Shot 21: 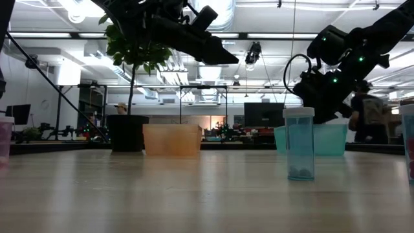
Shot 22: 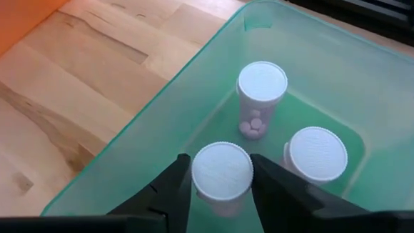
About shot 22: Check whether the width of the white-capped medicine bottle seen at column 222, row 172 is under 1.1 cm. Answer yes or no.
no

